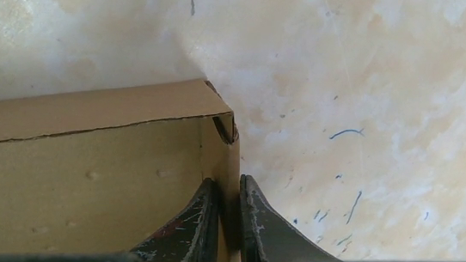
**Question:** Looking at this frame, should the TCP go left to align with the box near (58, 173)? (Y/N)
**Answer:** Y

